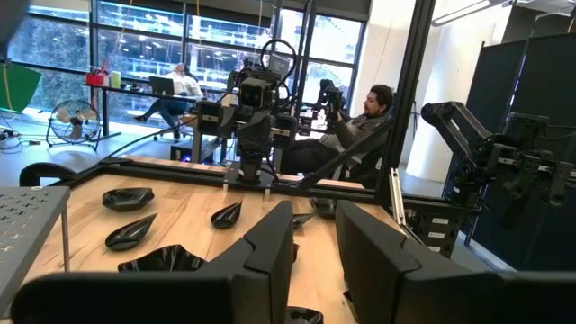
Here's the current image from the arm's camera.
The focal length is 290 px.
Give me the range from the camera to the surface at (521, 261). Use centimetres.

220 cm.

Say how much deeper the surface at (84, 58) sits than the surface at (487, 13). Use centimetres.

78 cm.

What's the z-distance of the surface at (251, 188) from the camera in centimetres?

76 cm.

From where this photo was taken, how far away is the surface at (556, 246) in centimetres?

196 cm.

So how far away from us is the surface at (53, 121) in this picture in centimetres?

385 cm.

